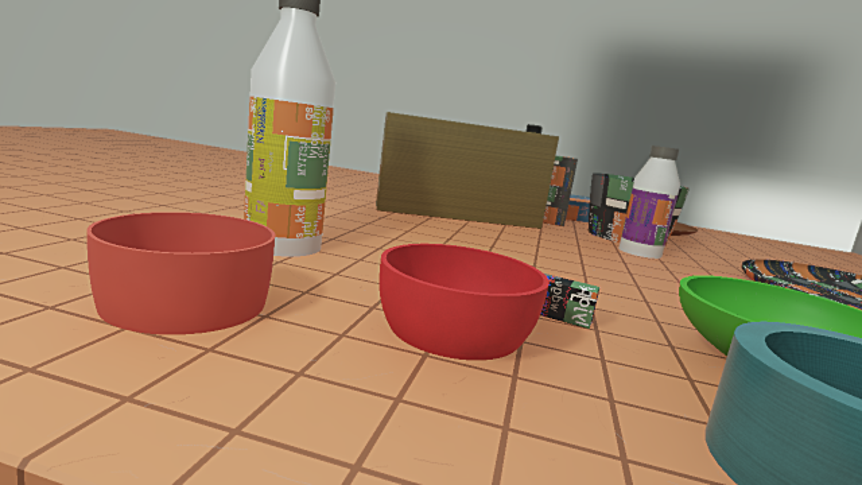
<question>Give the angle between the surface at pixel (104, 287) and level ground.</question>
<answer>roughly 85 degrees</answer>
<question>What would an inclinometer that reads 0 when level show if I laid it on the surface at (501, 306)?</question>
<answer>roughly 88 degrees</answer>
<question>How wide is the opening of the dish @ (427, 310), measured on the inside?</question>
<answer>roughly 3.6 inches</answer>
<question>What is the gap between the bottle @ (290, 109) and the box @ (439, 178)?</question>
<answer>roughly 7.6 inches</answer>
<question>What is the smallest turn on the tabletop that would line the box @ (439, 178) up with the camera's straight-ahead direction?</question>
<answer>roughly 81 degrees</answer>
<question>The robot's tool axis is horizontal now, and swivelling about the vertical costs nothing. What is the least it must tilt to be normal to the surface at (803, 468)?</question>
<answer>roughly 0 degrees</answer>
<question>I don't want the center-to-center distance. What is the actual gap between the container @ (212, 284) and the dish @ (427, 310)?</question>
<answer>roughly 2.4 inches</answer>
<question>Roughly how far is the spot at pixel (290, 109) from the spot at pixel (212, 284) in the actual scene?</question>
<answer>roughly 6.7 inches</answer>
